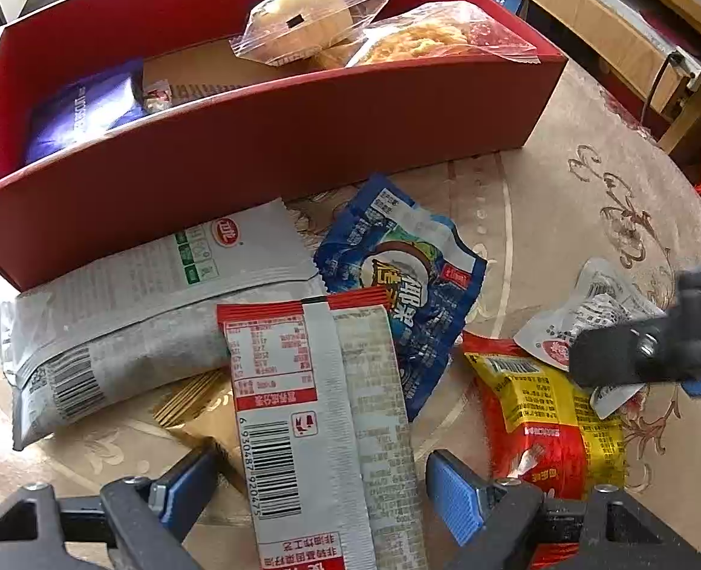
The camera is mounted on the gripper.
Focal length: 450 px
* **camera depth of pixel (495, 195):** 21.9 cm
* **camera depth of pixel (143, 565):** 5.7 cm
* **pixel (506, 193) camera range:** 22.1 cm
